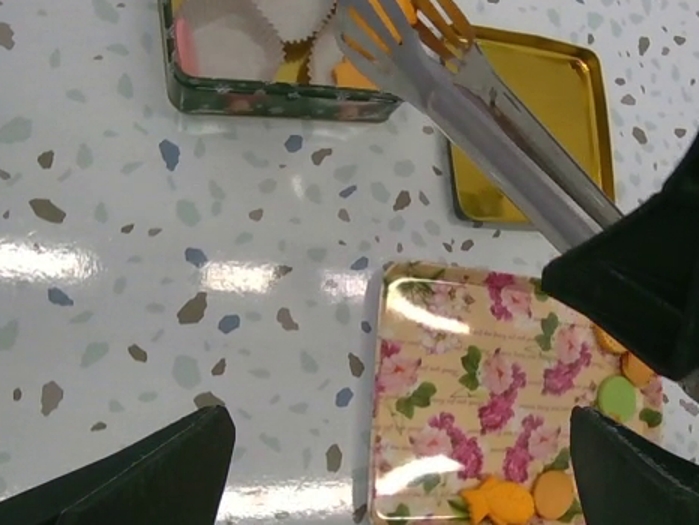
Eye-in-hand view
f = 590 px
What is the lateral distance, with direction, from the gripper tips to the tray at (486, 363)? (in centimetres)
right: 5.7

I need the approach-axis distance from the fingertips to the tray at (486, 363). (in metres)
0.222

